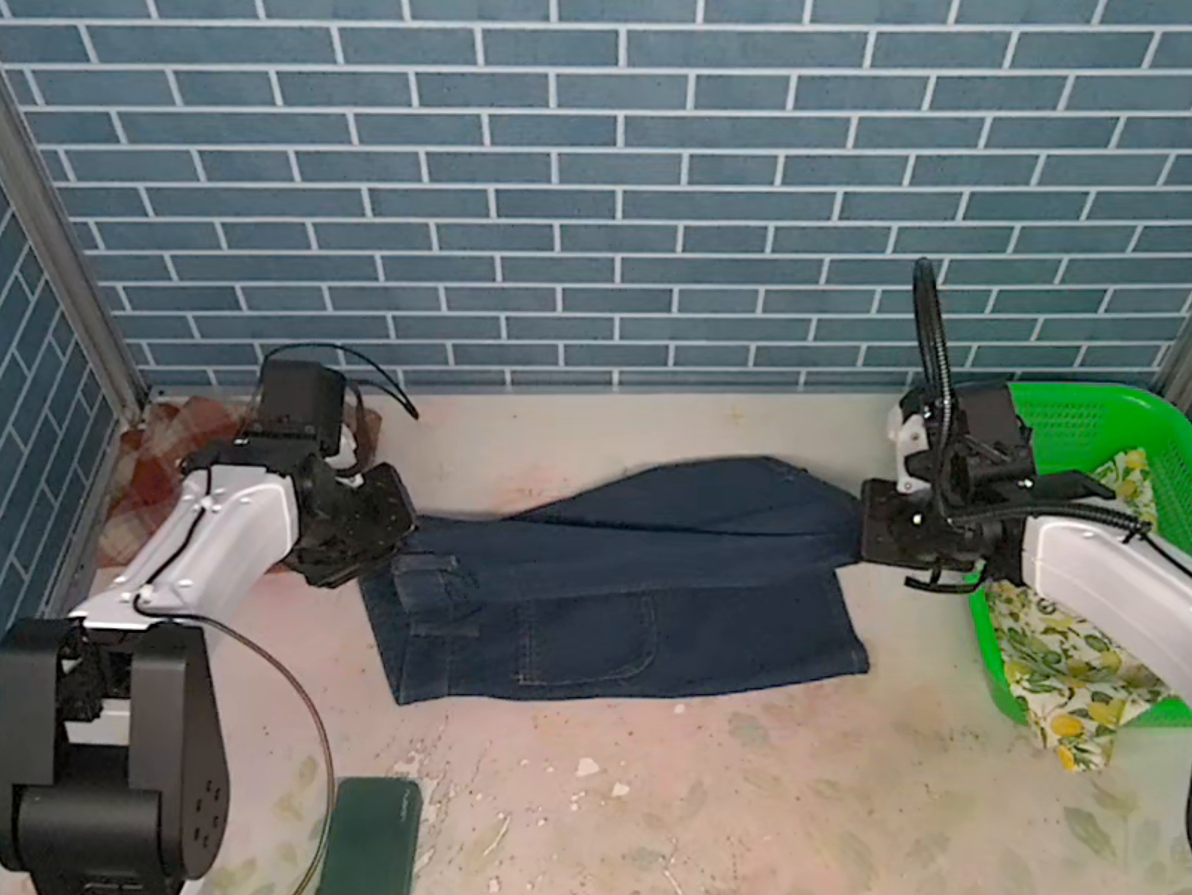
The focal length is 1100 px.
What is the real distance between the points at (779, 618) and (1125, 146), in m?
0.56
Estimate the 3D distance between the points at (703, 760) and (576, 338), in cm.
50.0
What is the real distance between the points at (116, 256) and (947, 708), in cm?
93.6
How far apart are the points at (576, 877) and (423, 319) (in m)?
0.62
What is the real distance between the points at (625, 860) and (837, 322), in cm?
62.1
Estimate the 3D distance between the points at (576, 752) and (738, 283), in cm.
52.4
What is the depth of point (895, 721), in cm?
97.9
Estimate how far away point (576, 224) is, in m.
1.11
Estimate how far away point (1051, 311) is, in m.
1.20
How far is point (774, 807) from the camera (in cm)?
93.5
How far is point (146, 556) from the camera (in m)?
0.59
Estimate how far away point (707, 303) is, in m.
1.19
